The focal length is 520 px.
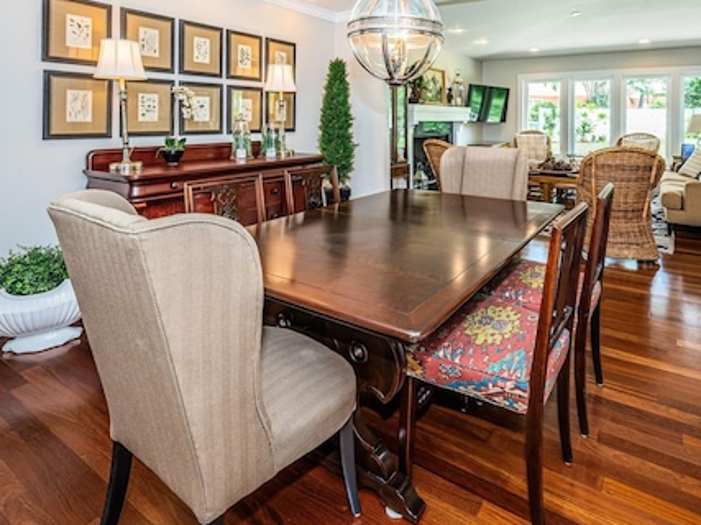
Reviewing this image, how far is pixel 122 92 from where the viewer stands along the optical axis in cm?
329

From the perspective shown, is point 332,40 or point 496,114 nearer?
point 332,40

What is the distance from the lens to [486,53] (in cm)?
888

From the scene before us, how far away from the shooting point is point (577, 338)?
80.2 inches

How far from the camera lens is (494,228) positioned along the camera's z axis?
2115 millimetres

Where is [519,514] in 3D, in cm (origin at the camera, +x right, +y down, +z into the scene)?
(53, 78, 159)

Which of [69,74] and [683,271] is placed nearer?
[69,74]

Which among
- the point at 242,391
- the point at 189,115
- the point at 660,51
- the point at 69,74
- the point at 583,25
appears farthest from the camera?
the point at 660,51

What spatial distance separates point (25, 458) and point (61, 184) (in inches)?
73.3

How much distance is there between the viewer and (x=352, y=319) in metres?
1.24

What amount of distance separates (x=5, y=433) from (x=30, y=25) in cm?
223

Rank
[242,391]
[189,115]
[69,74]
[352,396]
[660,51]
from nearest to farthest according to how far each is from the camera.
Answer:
[242,391] < [352,396] < [69,74] < [189,115] < [660,51]

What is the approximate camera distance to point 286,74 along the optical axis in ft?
13.8

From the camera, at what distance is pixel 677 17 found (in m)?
5.89

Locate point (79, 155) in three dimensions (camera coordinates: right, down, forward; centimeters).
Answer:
(-166, -67, 339)

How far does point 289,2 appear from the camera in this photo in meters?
4.52

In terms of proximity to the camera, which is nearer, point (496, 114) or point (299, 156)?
point (299, 156)

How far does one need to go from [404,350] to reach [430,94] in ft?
22.6

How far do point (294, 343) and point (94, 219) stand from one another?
0.71 meters

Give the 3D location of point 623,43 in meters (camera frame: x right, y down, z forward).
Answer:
(4.23, -3.40, 7.68)

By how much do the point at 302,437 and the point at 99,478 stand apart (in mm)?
990

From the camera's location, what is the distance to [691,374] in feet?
7.82

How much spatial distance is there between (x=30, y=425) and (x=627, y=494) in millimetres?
2254
